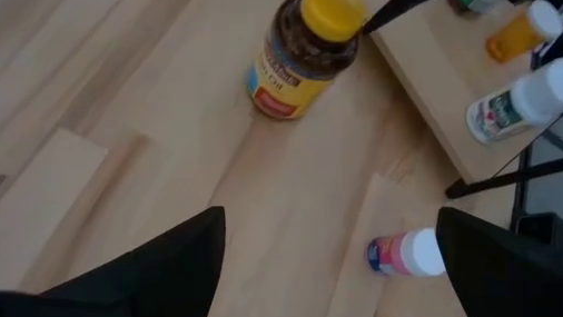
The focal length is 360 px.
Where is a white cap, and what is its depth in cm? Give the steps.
Location: (423, 258)
Edges: (414, 232), (427, 275)
Size in the image = sqrt((427 - 414)^2 + (275 - 232)^2) = 45 px
Actual size: about 3.5 cm
Depth = focal length * actual size / size in the image = 360 * 3.5 / 45 = 28.0 cm
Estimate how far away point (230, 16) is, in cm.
37.9
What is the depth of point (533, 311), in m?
0.069
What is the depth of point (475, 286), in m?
0.088
